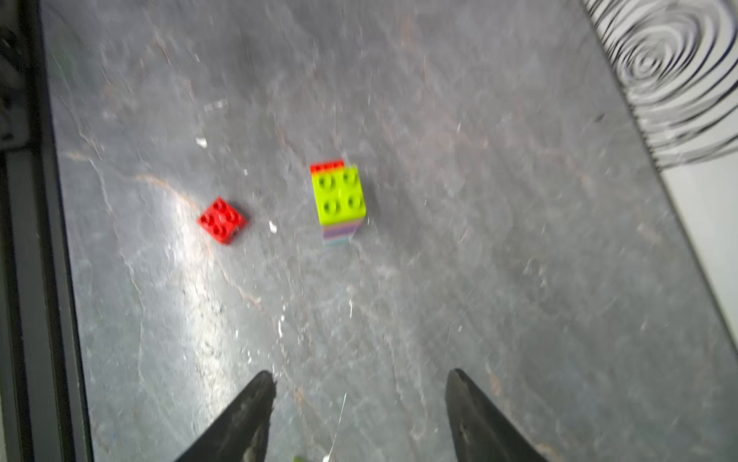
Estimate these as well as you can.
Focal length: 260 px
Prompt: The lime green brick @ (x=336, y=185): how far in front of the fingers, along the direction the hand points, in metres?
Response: 0.105

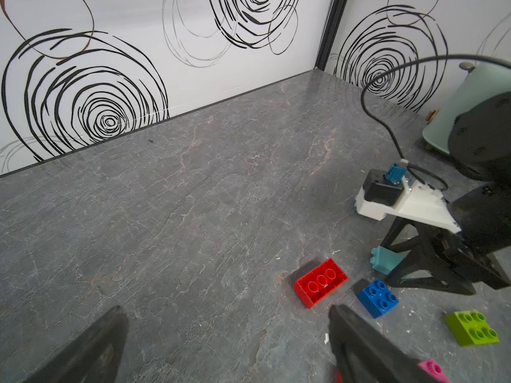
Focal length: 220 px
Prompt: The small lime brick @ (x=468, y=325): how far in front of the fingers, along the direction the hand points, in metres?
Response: 0.097

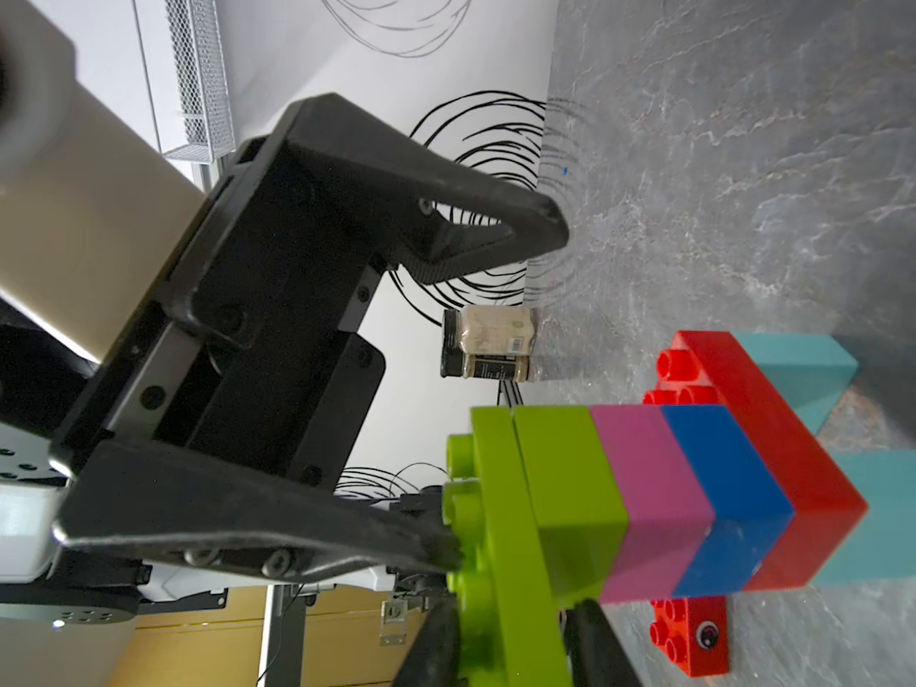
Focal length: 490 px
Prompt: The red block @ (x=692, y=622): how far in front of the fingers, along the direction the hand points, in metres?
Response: 0.076

